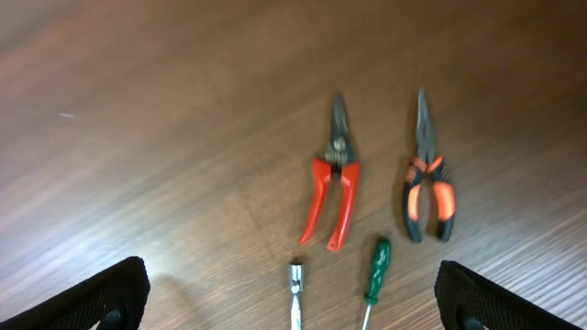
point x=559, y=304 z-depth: 32.5 cm.
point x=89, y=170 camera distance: 34.8 cm.
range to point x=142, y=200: 34.5 cm.
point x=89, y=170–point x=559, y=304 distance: 55.4 cm.
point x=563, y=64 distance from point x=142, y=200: 50.4 cm.
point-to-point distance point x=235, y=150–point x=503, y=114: 30.8 cm.
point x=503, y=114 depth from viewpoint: 33.3 cm.
